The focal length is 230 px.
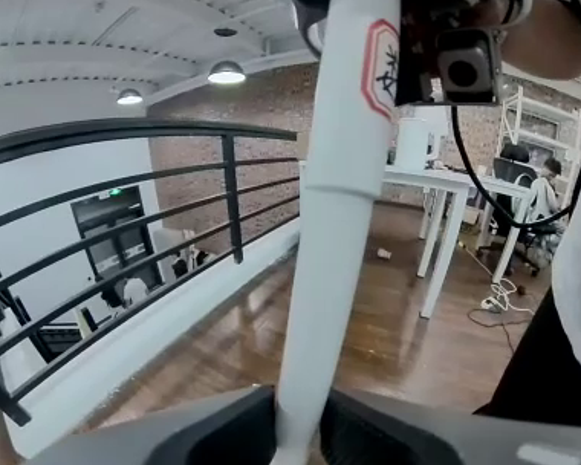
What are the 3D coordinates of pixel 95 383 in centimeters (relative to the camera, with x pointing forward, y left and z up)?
(63.8, 79.7, -56.9)

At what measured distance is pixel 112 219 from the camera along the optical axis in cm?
527.8

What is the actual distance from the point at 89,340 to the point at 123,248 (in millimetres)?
6130

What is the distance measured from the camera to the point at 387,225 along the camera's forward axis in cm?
277.6

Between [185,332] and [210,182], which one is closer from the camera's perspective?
[185,332]

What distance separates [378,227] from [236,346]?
7.407 ft

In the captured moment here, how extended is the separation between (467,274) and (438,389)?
127.9cm

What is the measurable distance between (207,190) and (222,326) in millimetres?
5003

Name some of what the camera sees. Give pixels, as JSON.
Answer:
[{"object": "handle", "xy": [324, 188]}]

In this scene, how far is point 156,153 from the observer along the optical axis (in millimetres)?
6022

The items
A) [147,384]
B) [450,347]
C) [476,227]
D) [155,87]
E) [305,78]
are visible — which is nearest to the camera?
[147,384]

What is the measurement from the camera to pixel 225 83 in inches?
184.73

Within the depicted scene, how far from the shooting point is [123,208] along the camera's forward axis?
5.549 m

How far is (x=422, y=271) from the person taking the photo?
1569 mm

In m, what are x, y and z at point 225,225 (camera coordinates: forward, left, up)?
(1.409, 0.399, 0.048)

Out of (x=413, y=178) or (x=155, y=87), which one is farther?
(x=155, y=87)

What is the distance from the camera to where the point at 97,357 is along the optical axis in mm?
736

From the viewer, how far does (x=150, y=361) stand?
0.862 meters
